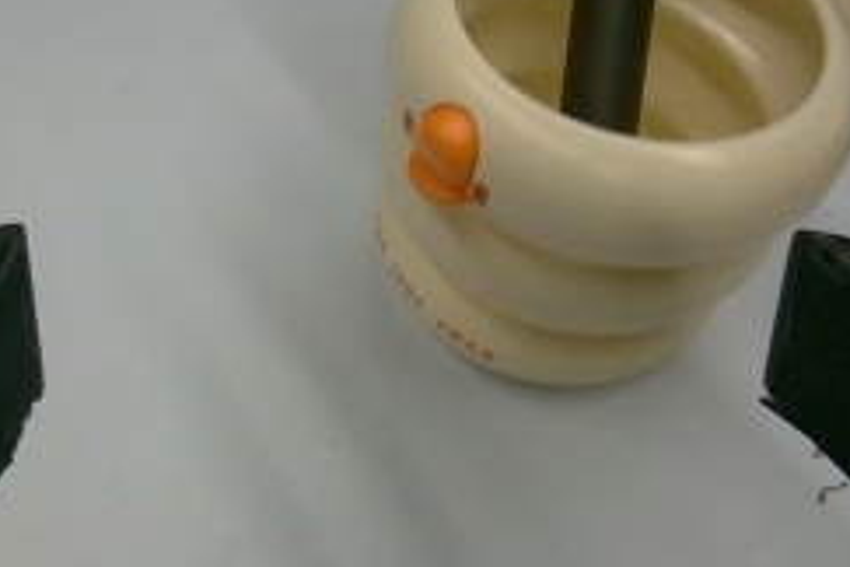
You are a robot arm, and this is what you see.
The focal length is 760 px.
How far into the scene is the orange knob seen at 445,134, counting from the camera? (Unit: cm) 14.9cm
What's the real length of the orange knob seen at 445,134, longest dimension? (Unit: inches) 0.8in
